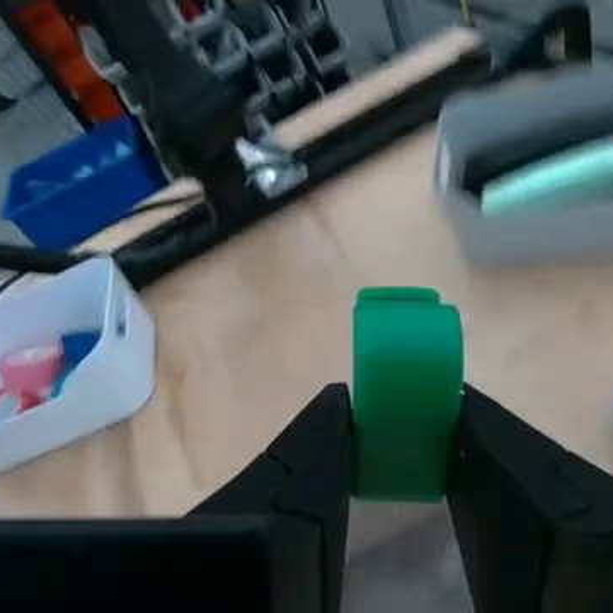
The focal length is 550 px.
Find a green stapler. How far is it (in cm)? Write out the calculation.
Position in the image: (406, 395)
Endpoints: (407, 288), (407, 501)
Apparent size = 501 - 288 = 213 px
Actual size ≈ 3.7 cm
Distance from the camera = focal length × actual size / apparent size = 550 × 3.7 / 213 = 9.6 cm
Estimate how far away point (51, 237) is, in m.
2.094
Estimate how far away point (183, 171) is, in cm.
55.6
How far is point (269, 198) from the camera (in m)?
0.601
